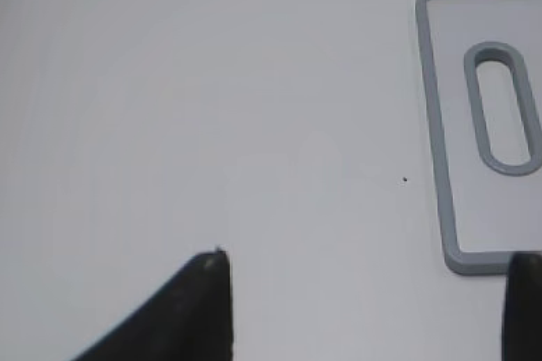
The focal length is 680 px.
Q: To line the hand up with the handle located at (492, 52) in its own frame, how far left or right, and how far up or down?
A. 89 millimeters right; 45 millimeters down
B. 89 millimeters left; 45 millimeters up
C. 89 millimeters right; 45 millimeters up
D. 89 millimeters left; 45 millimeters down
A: A
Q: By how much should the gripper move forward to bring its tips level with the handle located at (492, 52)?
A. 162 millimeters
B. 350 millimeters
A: B
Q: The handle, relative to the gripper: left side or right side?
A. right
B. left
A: A
